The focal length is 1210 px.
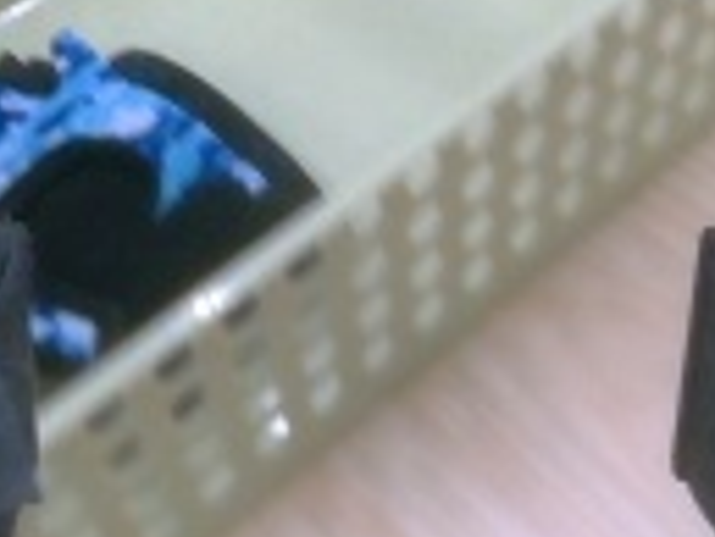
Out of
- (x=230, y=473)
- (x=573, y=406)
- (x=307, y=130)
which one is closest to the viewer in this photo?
(x=230, y=473)

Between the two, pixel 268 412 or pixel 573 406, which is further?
pixel 573 406

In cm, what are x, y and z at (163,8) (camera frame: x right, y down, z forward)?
(-6.1, -8.2, 37.2)

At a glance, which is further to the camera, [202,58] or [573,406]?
[202,58]

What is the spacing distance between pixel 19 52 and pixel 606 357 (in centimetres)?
20.3

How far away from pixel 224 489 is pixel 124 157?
0.09m

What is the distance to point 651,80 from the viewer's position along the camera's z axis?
0.888 feet

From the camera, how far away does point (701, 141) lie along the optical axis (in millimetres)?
317

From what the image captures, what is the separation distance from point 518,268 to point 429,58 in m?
0.09

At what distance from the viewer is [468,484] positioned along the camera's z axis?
0.871 ft

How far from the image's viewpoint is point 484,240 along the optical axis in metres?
0.26

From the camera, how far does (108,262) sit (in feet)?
0.92

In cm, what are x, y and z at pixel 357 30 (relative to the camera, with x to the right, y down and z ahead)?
(-0.1, -7.1, 35.8)

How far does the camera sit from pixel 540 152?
0.836 ft

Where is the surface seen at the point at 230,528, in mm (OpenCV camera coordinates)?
(-28, 57, 263)

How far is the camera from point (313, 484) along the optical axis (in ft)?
0.88

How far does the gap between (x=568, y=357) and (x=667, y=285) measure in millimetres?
32

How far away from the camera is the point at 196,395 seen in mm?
219

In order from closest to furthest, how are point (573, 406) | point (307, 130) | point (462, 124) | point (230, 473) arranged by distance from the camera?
1. point (462, 124)
2. point (230, 473)
3. point (573, 406)
4. point (307, 130)

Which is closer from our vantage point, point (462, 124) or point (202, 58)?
point (462, 124)

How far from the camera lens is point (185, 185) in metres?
0.29

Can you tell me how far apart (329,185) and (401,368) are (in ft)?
0.22

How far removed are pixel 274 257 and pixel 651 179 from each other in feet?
0.45
